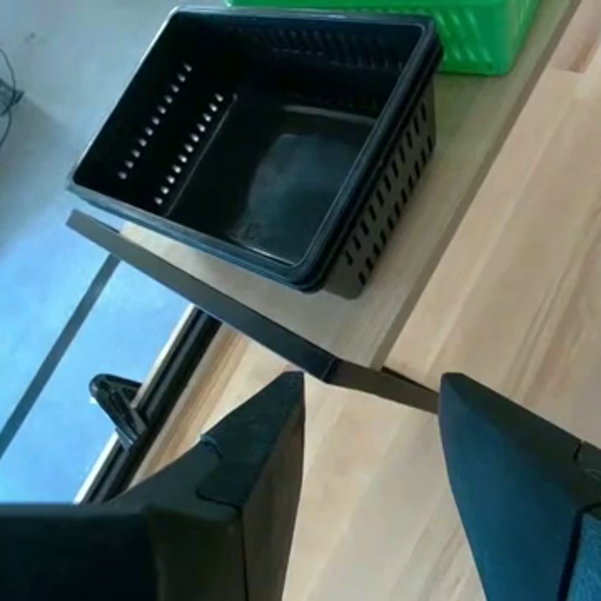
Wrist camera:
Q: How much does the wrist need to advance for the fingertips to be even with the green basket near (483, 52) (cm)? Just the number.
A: 16.7
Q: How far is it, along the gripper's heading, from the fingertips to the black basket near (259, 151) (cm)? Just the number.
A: 21.2
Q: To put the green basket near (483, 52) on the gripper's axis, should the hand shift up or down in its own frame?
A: up
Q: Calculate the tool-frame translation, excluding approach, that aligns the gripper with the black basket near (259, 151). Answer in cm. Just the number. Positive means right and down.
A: [-5.1, -3.4]
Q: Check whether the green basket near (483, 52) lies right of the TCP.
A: Yes.
